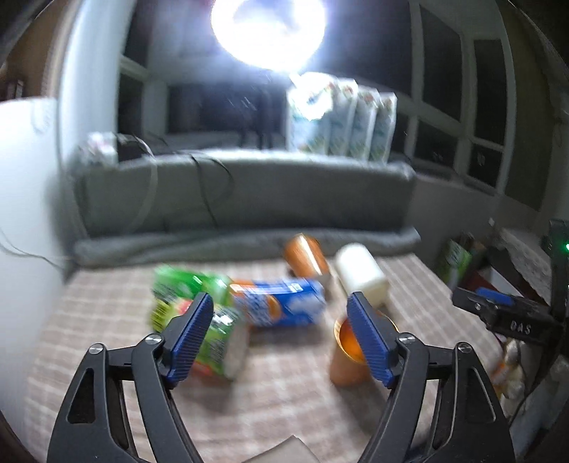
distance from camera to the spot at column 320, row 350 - 11 in.
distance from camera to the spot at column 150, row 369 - 2 in.
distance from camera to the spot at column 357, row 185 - 18 in.
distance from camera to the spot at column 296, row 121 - 20 in.
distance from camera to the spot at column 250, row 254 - 17 in.
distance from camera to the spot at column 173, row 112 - 36 in.
